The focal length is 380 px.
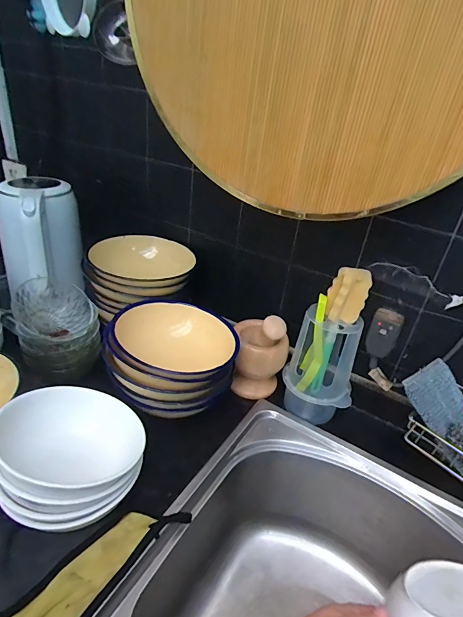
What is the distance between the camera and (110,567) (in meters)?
0.414

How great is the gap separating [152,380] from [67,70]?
67.0 cm

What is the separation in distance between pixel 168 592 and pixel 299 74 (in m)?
0.672

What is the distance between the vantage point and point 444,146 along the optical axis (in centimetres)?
39.5

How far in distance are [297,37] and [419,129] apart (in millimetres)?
159

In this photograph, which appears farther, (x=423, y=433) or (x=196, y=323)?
(x=196, y=323)

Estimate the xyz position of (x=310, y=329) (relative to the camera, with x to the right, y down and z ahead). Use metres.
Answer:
(0.121, 0.032, 0.577)

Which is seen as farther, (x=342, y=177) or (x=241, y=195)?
(x=241, y=195)

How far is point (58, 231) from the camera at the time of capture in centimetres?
71.7

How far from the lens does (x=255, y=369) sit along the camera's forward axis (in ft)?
2.075

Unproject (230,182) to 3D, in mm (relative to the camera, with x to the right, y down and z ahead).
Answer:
(-1, -162, 486)

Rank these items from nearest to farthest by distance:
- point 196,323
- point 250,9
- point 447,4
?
point 447,4 → point 250,9 → point 196,323

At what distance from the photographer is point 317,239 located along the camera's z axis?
605 mm

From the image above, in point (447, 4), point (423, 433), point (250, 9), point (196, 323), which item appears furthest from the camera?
point (196, 323)

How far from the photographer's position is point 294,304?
2.242ft

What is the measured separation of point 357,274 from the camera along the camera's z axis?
53.9cm

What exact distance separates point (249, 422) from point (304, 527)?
207 mm

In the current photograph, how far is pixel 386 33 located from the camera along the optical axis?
1.207 feet

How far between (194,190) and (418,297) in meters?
0.419

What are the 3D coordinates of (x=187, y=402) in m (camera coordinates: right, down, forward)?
(-0.061, 0.132, 0.531)

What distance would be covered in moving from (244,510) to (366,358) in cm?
32.3

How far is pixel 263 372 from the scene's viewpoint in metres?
0.642

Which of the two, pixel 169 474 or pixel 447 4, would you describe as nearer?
pixel 447 4
